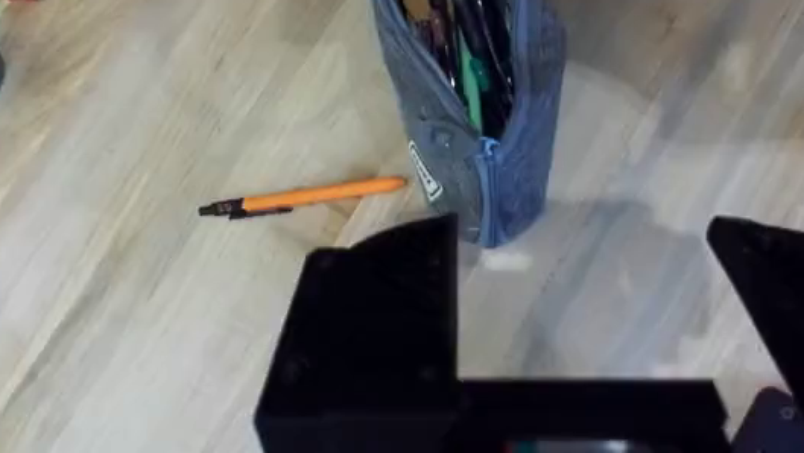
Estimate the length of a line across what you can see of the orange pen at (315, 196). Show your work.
Actual size ~ 14.5 cm
Opposite edges: (199, 214), (404, 184)
Size in the image = sqrt((404 - 199)**2 + (214 - 184)**2) = 207 px
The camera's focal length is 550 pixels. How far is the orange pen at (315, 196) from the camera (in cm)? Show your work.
Depth = focal length * actual size / size in the image = 550 * 14.5 / 207 = 38.5 cm
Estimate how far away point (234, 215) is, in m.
0.39
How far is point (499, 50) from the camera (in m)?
0.36
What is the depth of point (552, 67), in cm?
31.8
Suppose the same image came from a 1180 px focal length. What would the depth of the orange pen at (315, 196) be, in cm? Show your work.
Depth = focal length * actual size / size in the image = 1180 * 14.5 / 207 = 82.7 cm
